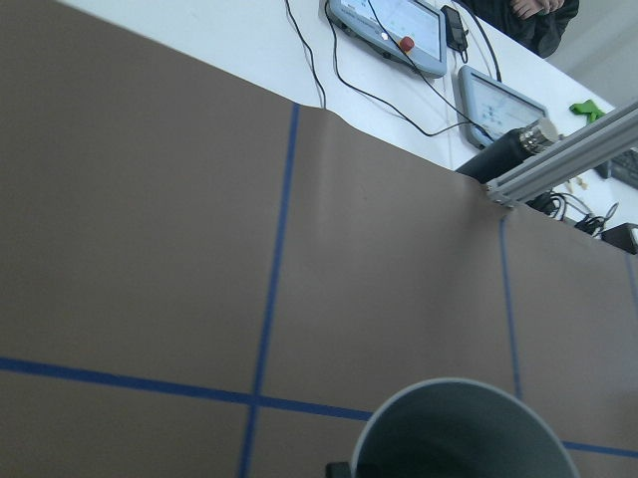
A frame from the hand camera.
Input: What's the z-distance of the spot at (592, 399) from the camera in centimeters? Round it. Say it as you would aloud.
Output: Seventy-two centimetres.
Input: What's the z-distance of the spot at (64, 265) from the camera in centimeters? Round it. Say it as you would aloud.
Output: Forty-two centimetres.
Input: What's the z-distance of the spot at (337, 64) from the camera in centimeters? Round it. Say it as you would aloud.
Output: Eighty-nine centimetres.
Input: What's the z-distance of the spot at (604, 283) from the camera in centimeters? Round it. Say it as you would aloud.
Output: Eighty-seven centimetres.
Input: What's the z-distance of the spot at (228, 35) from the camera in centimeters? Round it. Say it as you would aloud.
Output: Seventy-eight centimetres.
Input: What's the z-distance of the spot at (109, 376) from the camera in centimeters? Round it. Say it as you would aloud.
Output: Forty centimetres.
